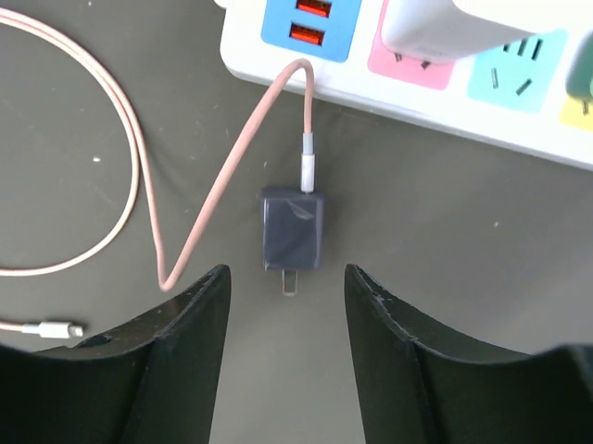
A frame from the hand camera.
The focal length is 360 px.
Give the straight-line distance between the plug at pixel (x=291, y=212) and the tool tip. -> 2.7 centimetres away.
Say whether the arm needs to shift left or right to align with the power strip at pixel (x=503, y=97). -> That's right.
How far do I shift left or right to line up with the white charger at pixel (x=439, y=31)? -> Best guess: 4.7 centimetres right.
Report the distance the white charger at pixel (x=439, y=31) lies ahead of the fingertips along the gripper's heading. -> Something like 3.4 centimetres.
